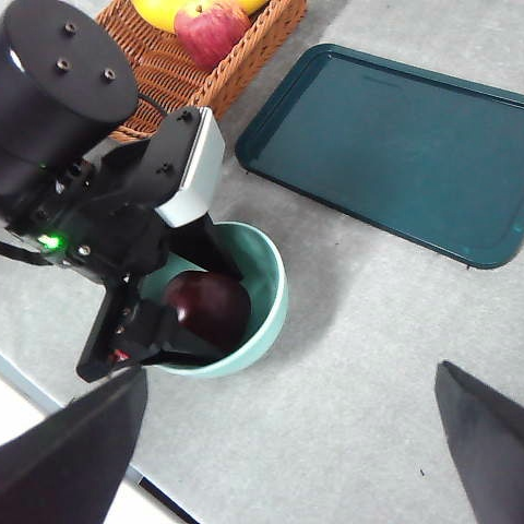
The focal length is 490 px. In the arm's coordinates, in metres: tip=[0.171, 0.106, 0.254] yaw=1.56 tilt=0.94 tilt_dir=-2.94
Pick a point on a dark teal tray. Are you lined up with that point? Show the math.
Dark teal tray: pixel (414, 147)
Spot straight below the gripper: (387, 487)
Offset right in the image ≈ 0.050 m
Offset up in the image ≈ 0.268 m
Image right, in the arm's axes = (cos(yaw), sin(yaw)) = (cos(1.56), sin(1.56)) = (0.011, 1.000)
Image up, in the arm's axes = (-sin(yaw), cos(yaw)) = (-1.000, 0.011)
Move = offset right × image right + offset up × image up = 0.050 × (0.011, 1.000) + 0.268 × (-1.000, 0.011) = (-0.267, 0.053) m
Target = tip + move = (0.171, 0.106) + (-0.267, 0.053) = (-0.096, 0.159) m
Length of the move = √((-0.267)² + 0.053²) = 0.272 m
Lined up (within 0.02 m)? 0.272 ≥ 0.02, so no
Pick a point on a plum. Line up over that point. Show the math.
Plum: pixel (207, 307)
Spot straight below the gripper: (387, 487)
Offset right in the image ≈ -0.099 m
Offset up in the image ≈ 0.101 m
Image right, in the arm's axes = (cos(yaw), sin(yaw)) = (cos(1.56), sin(1.56)) = (0.011, 1.000)
Image up, in the arm's axes = (-sin(yaw), cos(yaw)) = (-1.000, 0.011)
Move = offset right × image right + offset up × image up = -0.099 × (0.011, 1.000) + 0.101 × (-1.000, 0.011) = (-0.102, -0.098) m
Target = tip + move = (0.171, 0.106) + (-0.102, -0.098) = (0.069, 0.008) m
Length of the move = √((-0.102)² + (-0.098)²) = 0.141 m
Lined up before moving (within 0.02 m)? 0.141 ≥ 0.02, so no
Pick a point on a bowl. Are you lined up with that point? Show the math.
Bowl: pixel (269, 274)
Spot straight below the gripper: (387, 487)
Offset right in the image ≈ -0.071 m
Offset up in the image ≈ 0.141 m
Image right, in the arm's axes = (cos(yaw), sin(yaw)) = (cos(1.56), sin(1.56)) = (0.011, 1.000)
Image up, in the arm's axes = (-sin(yaw), cos(yaw)) = (-1.000, 0.011)
Move = offset right × image right + offset up × image up = -0.071 × (0.011, 1.000) + 0.141 × (-1.000, 0.011) = (-0.142, -0.069) m
Target = tip + move = (0.171, 0.106) + (-0.142, -0.069) = (0.029, 0.037) m
Length of the move = √((-0.142)² + (-0.069)²) = 0.158 m
Lined up (within 0.02 m)? 0.158 ≥ 0.02, so no
